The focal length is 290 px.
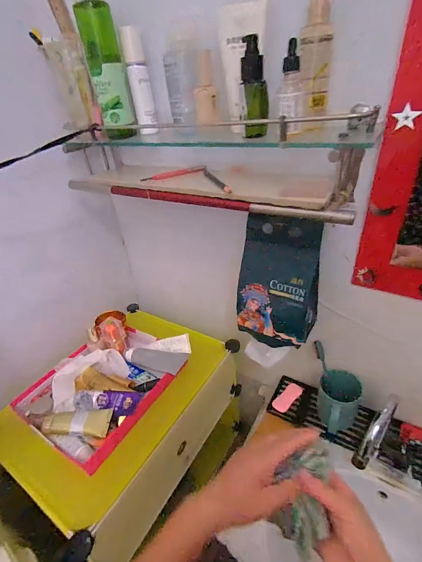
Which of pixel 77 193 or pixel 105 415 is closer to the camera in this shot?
pixel 105 415

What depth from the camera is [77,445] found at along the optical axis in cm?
52.2

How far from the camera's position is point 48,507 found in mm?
466

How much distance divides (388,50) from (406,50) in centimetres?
2.1

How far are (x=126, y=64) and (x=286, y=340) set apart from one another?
565 millimetres

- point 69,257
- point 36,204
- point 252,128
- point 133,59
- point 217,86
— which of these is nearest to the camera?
point 252,128

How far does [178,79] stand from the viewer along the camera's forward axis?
0.46m

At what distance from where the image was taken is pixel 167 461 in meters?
0.56

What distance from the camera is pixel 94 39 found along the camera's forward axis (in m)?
0.46

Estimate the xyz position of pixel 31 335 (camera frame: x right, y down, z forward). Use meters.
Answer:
(-0.427, 0.130, 0.700)

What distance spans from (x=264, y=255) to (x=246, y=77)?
10.61 inches

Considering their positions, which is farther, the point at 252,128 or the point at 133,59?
the point at 133,59

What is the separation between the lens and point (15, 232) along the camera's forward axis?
0.62 m

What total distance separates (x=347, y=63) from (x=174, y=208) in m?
0.42

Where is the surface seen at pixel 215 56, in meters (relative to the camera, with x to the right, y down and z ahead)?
(0.006, -0.336, 0.439)

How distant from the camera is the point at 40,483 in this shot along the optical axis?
0.49m

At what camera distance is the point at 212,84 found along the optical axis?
0.46 m

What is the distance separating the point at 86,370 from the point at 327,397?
20.48 inches

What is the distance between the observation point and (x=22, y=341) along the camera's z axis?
682 millimetres

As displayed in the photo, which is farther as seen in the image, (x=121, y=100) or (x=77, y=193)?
(x=77, y=193)

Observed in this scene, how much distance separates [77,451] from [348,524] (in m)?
0.43

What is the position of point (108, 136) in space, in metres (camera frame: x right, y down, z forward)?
(-0.192, -0.271, 0.550)

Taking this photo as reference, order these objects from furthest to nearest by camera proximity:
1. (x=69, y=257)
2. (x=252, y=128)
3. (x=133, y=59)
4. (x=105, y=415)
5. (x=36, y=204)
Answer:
(x=69, y=257) > (x=36, y=204) > (x=105, y=415) > (x=133, y=59) > (x=252, y=128)
